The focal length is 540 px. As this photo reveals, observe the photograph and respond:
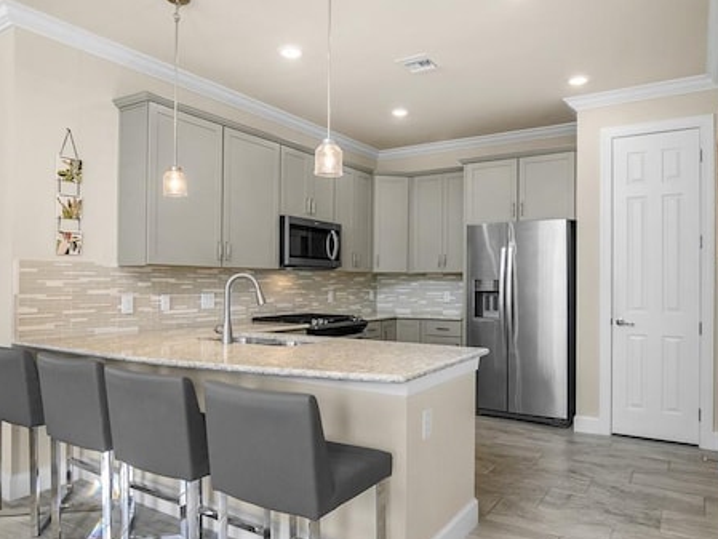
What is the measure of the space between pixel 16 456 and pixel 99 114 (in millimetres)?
2077

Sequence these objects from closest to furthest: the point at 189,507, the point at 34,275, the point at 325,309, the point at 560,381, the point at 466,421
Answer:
the point at 189,507
the point at 466,421
the point at 34,275
the point at 560,381
the point at 325,309

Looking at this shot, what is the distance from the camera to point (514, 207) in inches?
192

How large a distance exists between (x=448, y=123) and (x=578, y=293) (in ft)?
6.42

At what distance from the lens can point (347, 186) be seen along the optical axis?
5.35 meters

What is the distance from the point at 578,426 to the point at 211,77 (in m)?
3.87

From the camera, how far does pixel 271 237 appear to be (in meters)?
4.36

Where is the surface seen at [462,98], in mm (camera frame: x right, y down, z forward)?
(835, -1367, 4289)

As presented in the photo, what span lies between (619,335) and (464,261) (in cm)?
149

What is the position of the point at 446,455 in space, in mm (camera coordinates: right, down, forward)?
(392, 823, 2366)

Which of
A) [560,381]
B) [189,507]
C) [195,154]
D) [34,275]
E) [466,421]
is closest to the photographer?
[189,507]

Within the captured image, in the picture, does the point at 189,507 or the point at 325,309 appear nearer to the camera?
the point at 189,507

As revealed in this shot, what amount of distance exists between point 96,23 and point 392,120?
253cm

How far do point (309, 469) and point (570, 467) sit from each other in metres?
2.44

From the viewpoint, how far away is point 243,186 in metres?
4.11

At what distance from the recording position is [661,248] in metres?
3.90

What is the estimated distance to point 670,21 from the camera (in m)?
2.95

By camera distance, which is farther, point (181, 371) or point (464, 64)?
point (464, 64)

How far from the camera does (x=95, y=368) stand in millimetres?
2205

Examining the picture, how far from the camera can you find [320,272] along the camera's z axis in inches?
214

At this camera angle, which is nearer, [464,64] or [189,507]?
[189,507]

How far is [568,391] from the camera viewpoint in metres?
4.39

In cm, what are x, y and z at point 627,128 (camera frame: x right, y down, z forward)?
(206, -108, 405)
